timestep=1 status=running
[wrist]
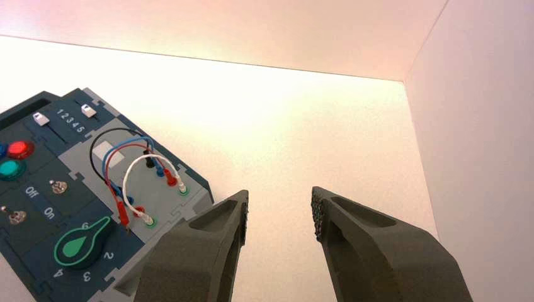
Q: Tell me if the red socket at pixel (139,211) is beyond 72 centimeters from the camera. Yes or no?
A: No
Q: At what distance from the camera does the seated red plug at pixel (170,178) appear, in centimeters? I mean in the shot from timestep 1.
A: It's roughly 36.6 centimeters from the lens.
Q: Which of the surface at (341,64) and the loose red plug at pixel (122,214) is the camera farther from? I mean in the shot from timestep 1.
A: It's the surface at (341,64).
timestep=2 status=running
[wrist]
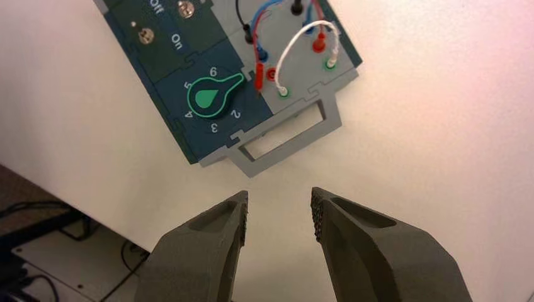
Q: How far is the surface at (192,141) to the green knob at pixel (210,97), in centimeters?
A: I'd say 5.7 centimeters.
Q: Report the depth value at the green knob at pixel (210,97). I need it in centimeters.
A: That's 27.6 centimeters.
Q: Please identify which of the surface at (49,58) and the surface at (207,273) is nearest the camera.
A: The surface at (207,273), it seems.
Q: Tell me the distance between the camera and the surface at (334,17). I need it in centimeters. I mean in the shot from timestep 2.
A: It's 27.9 centimeters away.
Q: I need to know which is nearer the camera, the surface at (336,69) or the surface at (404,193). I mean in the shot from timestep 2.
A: The closer one is the surface at (336,69).
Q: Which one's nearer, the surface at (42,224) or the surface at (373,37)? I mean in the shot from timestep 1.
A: The surface at (42,224), I think.
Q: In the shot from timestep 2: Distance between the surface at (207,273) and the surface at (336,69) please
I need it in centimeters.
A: About 26.1 centimeters apart.
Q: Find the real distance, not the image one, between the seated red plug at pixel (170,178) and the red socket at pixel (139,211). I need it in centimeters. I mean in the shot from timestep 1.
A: About 5.7 centimeters apart.
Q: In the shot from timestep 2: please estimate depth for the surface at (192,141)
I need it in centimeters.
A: Around 30.2 centimeters.
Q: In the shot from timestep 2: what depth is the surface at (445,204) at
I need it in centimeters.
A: Estimated at 36.6 centimeters.
